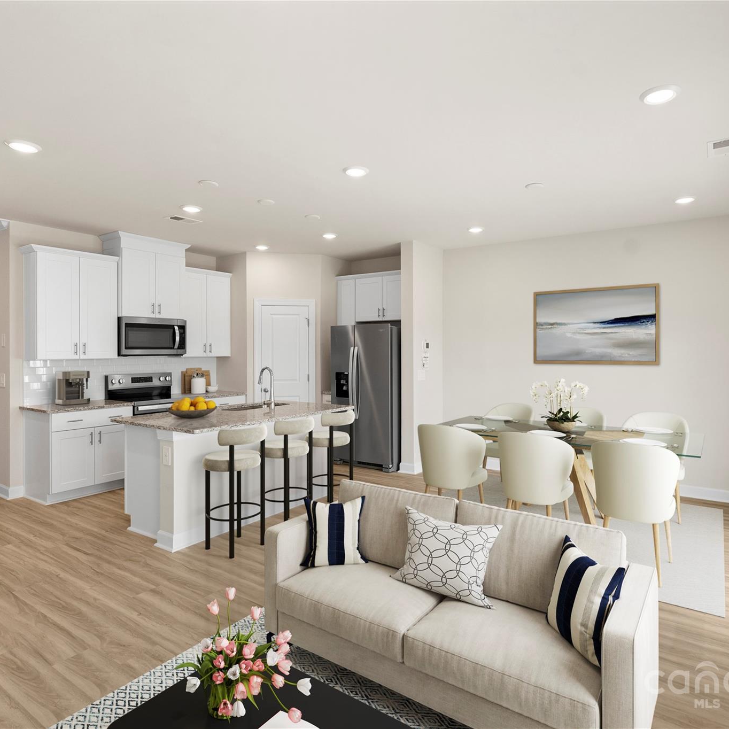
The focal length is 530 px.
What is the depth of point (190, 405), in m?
4.09
